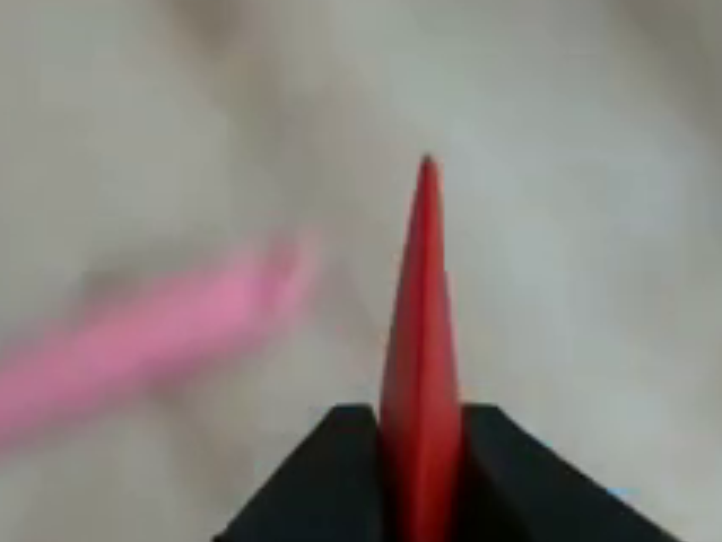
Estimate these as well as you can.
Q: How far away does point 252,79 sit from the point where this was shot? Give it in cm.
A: 25 centimetres.
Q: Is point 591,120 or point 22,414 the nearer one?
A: Point 22,414.
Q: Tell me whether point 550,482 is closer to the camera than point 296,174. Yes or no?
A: Yes.
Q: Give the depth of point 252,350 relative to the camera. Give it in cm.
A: 23 centimetres.
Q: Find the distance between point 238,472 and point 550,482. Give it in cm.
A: 14 centimetres.
